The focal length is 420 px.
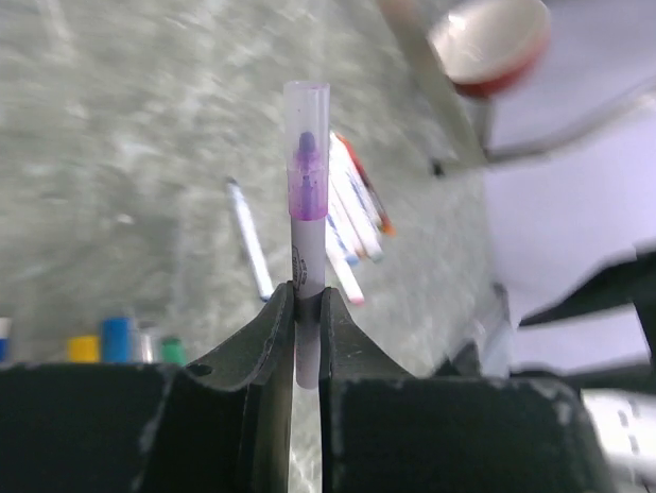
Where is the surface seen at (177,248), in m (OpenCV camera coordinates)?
(-0.087, 0.001, 0.242)

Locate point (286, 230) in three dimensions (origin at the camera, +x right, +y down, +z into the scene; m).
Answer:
(-0.032, -0.012, 0.315)

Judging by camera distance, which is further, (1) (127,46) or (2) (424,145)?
(2) (424,145)

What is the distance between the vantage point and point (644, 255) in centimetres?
21.6

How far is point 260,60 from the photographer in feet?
0.990

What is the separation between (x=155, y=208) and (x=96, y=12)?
0.338 ft

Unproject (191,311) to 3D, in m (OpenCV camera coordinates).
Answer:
(-0.081, 0.039, 0.247)

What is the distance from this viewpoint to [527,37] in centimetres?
38.7

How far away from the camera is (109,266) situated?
210mm

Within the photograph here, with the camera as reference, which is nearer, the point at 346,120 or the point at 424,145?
the point at 346,120

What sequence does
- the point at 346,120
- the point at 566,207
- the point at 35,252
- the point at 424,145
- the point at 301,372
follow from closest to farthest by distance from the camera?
the point at 301,372, the point at 35,252, the point at 346,120, the point at 424,145, the point at 566,207

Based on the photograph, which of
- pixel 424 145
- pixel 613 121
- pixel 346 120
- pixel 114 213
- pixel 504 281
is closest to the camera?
pixel 114 213

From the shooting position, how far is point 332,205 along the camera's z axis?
1.122 ft

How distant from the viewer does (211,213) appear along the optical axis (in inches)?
10.32

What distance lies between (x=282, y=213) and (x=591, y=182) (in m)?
0.545

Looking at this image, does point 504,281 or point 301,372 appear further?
point 504,281

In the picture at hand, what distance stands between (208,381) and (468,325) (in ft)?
2.008

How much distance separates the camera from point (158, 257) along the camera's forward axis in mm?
232

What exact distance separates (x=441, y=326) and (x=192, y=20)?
1.456 ft

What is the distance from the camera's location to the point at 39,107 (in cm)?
18.8

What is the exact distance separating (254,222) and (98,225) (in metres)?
0.105

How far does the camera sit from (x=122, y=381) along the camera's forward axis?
0.111 feet

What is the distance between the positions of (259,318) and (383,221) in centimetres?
33.4
